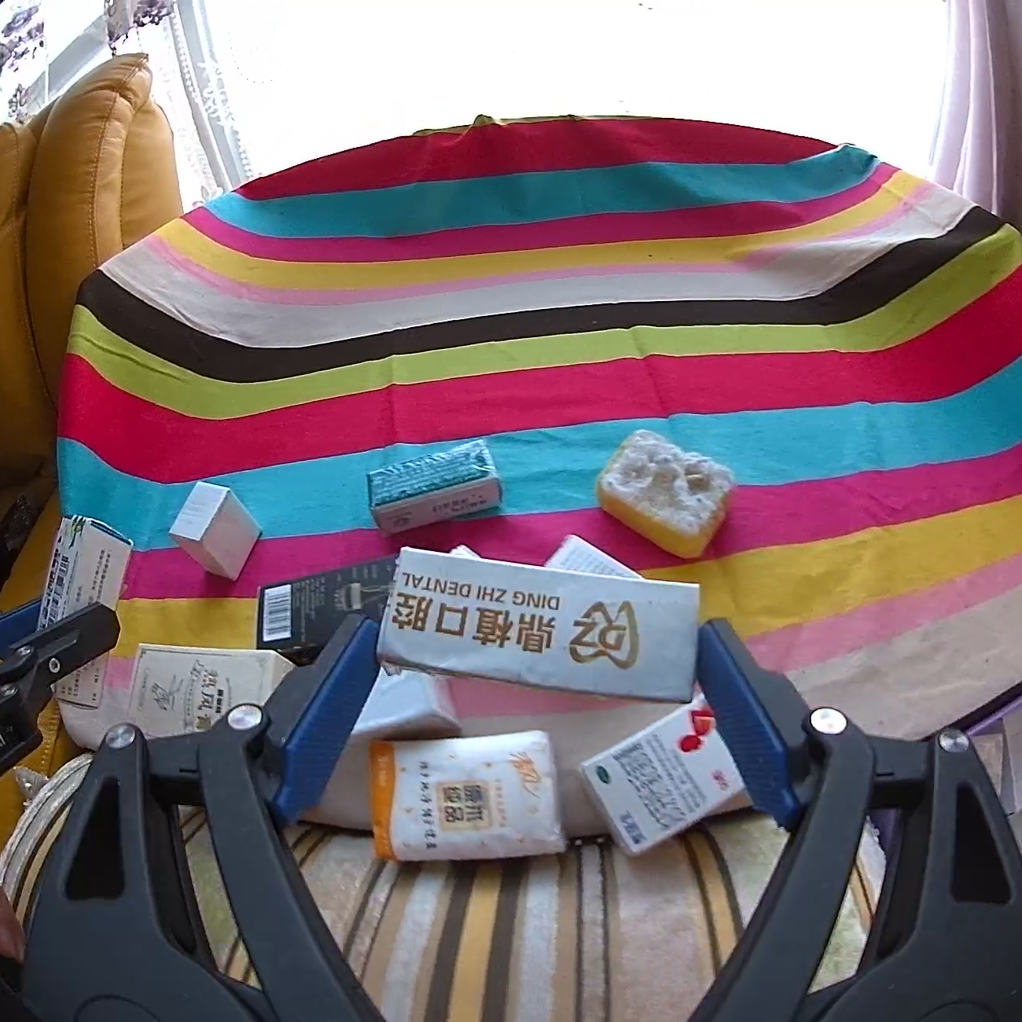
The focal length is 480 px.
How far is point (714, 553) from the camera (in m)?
0.239
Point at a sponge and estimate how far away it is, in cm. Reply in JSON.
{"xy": [669, 494], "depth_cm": 23.1}
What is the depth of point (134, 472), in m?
0.293
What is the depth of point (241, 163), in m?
0.509
